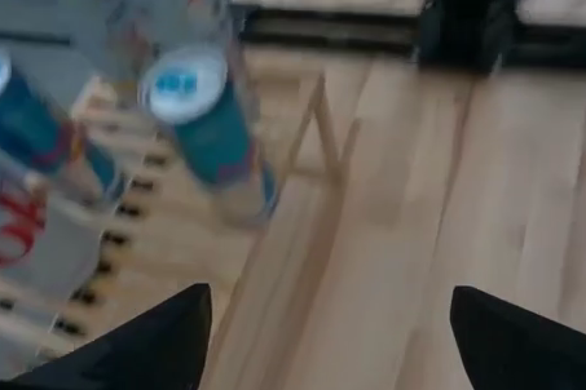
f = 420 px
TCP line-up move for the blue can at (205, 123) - 6.4 cm to the left / 3.6 cm up
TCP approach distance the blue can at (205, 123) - 13.7 cm
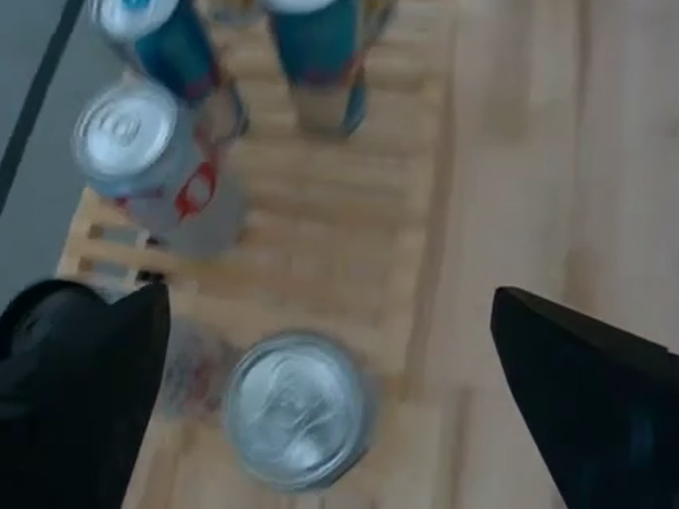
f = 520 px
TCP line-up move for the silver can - 1.0 cm to the left / 7.8 cm down
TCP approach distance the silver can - 6.6 cm
